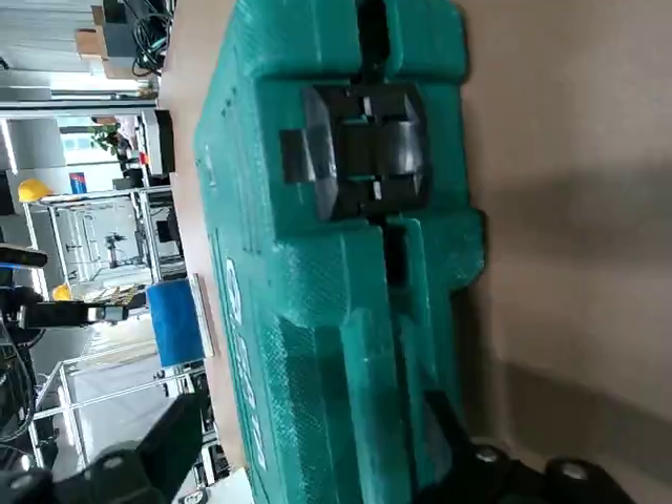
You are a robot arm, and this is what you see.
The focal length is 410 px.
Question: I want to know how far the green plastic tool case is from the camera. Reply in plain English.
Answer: The camera is 143 millimetres from the green plastic tool case.

